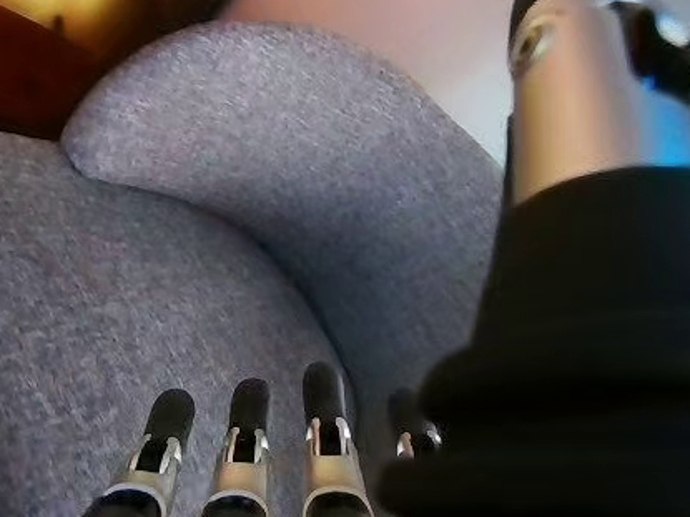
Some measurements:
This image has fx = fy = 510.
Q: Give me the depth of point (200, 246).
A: 70.9 centimeters.
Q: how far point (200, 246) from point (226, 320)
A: 12.8 centimeters.
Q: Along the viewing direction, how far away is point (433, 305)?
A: 84.7 centimeters.
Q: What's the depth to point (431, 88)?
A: 104.0 centimeters.
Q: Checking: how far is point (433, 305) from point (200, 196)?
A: 41.2 centimeters.
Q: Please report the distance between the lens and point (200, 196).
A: 76.9 centimeters.
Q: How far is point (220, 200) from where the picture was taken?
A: 80.0 centimeters.
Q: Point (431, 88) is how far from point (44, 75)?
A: 86.0 centimeters.
